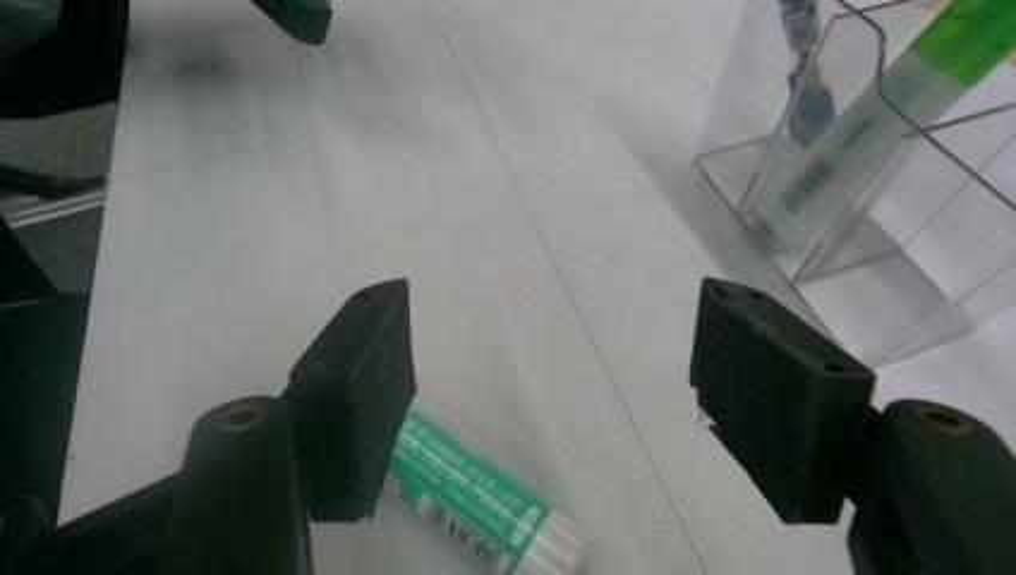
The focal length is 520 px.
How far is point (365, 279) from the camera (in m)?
0.229
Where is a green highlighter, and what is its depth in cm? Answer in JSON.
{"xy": [962, 46], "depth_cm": 16.5}
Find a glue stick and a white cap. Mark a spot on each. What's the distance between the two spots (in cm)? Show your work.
Glue stick: at (523, 540), depth ≈ 14.6 cm
White cap: at (554, 533), depth ≈ 14.7 cm
Difference across the image ≈ 0.9 cm
Depth difference = 14.7 - 14.6 = 0.1 cm
Straight-line distance = √(difference across the image² + depth difference²) = √(0.9² + 0.1²) = 0.9 cm
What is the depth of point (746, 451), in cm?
8.4
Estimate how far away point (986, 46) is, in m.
0.163
